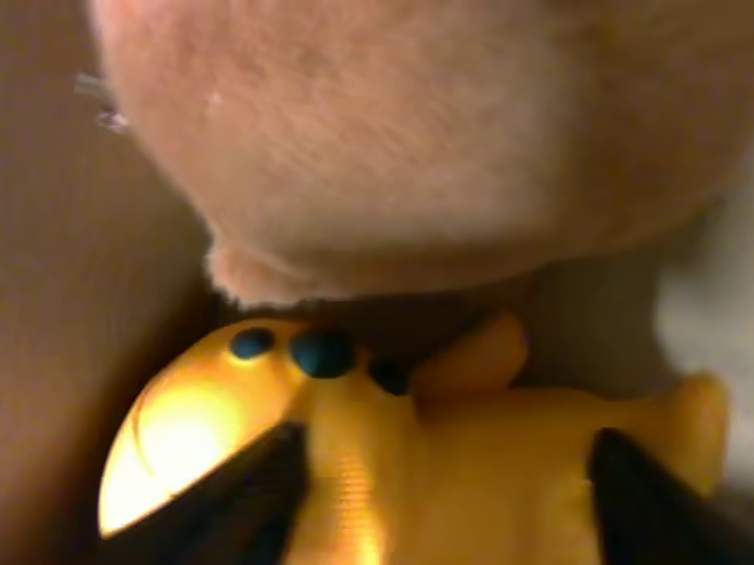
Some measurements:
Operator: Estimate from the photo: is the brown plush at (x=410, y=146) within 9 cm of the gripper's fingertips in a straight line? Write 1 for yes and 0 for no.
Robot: 1
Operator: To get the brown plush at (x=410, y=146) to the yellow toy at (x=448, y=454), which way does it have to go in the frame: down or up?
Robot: down
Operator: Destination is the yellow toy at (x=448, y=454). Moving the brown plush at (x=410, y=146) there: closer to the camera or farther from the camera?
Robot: farther
